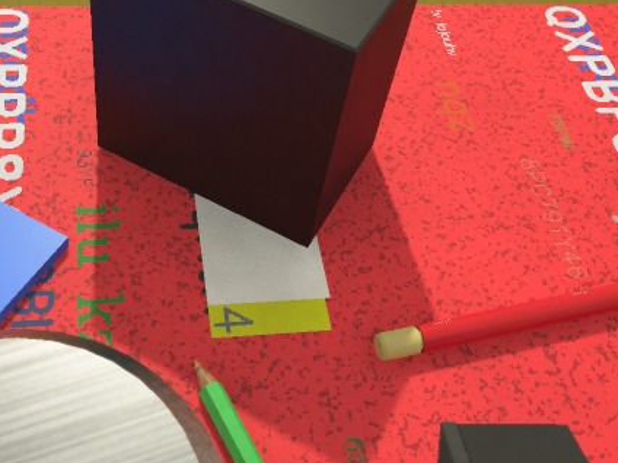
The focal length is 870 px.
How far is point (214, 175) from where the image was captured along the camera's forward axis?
295 millimetres

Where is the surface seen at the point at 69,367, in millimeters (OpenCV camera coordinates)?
(-36, 20, 128)

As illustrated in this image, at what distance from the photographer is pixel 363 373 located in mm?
275

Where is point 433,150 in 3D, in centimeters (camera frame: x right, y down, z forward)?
(4.8, -3.1, 34.0)

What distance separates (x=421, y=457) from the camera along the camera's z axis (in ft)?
0.857

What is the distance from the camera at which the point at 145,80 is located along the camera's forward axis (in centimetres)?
27.7

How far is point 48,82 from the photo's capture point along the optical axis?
0.331 metres

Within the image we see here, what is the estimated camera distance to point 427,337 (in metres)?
0.277

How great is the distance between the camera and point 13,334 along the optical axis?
0.132m

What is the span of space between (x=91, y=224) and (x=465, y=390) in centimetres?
13.5

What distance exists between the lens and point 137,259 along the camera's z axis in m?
0.288

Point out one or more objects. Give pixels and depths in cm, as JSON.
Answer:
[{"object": "box", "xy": [248, 45], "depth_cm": 24.6}, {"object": "pen", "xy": [541, 313], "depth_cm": 28.9}]
